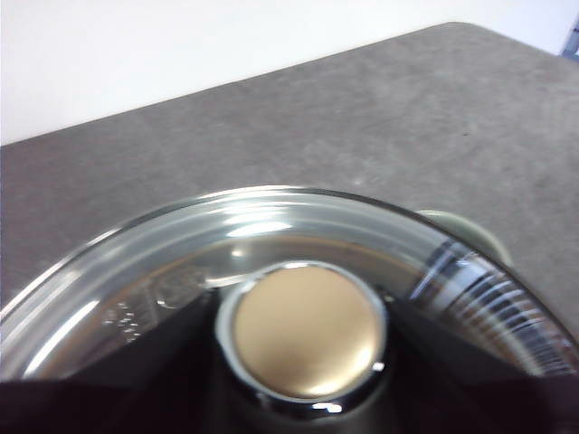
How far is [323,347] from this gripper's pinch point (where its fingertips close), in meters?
0.039

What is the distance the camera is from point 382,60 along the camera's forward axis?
704 mm

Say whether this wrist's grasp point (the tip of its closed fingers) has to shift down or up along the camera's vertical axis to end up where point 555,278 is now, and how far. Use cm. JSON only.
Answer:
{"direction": "down", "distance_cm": 2.8}

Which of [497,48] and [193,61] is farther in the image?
[497,48]

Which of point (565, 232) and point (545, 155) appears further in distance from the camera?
point (545, 155)

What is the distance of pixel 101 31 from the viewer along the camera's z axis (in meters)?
0.480

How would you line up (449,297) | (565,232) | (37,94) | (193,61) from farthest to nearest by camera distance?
(193,61) > (37,94) > (565,232) > (449,297)

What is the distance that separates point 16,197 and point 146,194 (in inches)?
5.06

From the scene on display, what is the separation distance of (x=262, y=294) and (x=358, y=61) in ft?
2.177

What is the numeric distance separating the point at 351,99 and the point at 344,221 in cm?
46.1

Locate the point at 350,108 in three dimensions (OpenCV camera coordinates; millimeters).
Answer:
(77, -154, 581)

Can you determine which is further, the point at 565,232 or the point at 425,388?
the point at 565,232

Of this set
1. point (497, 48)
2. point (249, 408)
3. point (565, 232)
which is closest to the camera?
point (249, 408)

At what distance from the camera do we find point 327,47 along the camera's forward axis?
2.303 ft

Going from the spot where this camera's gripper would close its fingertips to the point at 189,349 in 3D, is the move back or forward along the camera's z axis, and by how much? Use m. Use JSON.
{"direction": "back", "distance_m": 0.030}

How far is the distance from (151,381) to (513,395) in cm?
6.6

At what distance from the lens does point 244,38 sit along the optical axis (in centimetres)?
59.7

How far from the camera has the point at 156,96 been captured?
0.568 m

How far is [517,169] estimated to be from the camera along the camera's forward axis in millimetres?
493

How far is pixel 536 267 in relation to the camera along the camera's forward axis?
0.385 meters

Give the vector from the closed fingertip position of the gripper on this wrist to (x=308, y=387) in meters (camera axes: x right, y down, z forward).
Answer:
(0.003, 0.009, -0.045)

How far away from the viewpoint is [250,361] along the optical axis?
92 mm

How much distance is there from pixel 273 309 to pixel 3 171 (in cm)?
47.6

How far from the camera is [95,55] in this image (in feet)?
1.614

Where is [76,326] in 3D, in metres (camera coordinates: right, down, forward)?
(-0.079, 0.039, 0.149)

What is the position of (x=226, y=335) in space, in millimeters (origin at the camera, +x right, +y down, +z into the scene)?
(-16, 28, 96)

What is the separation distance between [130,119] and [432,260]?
0.479m
